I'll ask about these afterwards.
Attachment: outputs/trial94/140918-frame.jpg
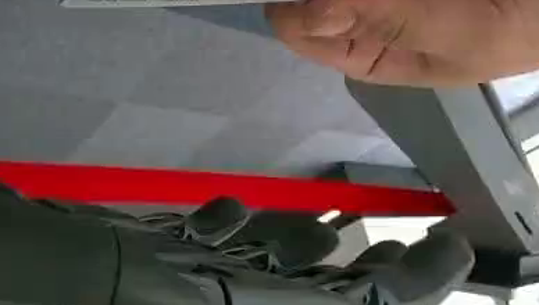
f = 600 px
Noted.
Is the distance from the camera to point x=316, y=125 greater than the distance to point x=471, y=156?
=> yes
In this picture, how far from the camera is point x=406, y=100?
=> 3.8 feet
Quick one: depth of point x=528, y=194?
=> 3.7 feet
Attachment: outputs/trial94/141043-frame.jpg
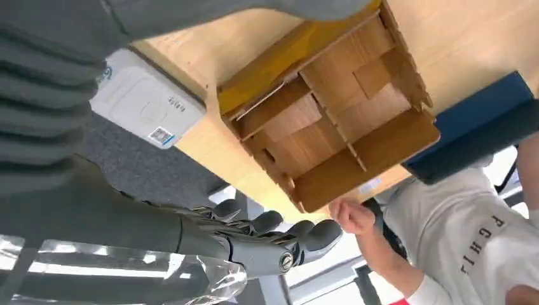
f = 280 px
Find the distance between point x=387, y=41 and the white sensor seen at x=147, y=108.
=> 0.9 feet
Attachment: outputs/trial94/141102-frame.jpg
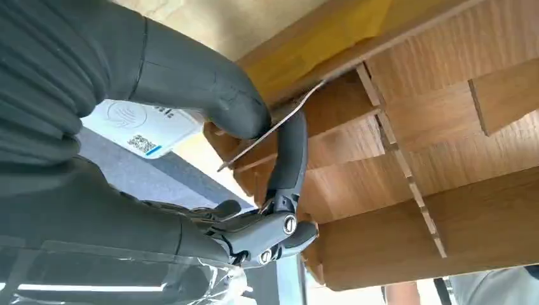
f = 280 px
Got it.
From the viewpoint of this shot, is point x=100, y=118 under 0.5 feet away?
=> no
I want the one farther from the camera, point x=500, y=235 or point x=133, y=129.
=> point x=133, y=129
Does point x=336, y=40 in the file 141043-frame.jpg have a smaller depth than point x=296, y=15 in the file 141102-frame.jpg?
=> no
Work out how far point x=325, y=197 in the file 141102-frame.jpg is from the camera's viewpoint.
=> 0.8 feet
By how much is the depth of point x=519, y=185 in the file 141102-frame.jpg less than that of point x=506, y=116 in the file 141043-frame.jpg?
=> 1.0 feet
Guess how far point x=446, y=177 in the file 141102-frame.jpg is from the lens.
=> 0.7 feet
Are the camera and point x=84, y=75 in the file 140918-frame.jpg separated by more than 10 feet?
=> no
